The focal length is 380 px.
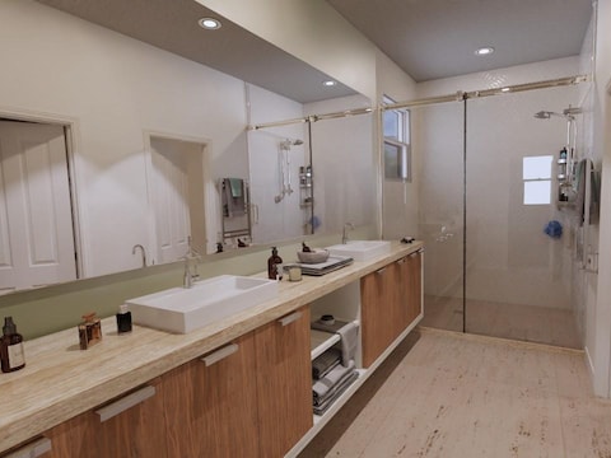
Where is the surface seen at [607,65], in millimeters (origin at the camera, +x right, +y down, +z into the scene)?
(1864, -1010, 2127)

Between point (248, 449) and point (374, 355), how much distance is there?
1215 millimetres

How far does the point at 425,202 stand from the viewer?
3955mm

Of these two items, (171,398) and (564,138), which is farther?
(564,138)

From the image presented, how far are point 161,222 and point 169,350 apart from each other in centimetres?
75

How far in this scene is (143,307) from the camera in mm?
1424

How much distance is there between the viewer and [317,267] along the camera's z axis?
214cm

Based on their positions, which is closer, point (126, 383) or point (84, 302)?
point (126, 383)

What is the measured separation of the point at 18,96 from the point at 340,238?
7.54 ft

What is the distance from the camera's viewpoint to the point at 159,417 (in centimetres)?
114

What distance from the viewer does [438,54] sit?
3.66 metres

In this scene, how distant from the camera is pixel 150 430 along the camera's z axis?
1.12 m

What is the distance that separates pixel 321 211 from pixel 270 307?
152 centimetres

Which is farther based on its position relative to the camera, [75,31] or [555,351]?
[555,351]

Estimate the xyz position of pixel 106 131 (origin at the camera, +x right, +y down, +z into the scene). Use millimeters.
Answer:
(-755, -374, 1531)

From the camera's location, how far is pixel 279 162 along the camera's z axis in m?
2.50

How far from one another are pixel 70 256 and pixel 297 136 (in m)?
1.60

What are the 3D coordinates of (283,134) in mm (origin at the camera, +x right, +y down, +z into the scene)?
(-137, -624, 2496)

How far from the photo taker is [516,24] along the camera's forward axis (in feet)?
9.98

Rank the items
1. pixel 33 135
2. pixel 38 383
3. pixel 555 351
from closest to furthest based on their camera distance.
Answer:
pixel 38 383
pixel 33 135
pixel 555 351

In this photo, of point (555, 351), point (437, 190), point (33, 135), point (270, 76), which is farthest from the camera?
point (437, 190)

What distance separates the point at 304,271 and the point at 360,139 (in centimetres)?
168

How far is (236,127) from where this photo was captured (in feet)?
6.95
